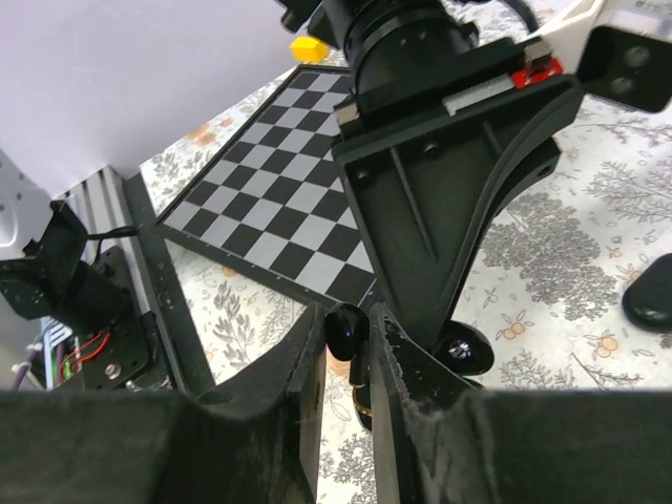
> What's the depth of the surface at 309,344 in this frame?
about 10.3 cm
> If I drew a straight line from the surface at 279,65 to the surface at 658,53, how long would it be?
about 63.5 cm
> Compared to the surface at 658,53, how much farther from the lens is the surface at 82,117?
about 48.2 cm
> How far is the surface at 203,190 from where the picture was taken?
about 54.9 cm
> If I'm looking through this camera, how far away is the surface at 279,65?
about 73.2 cm
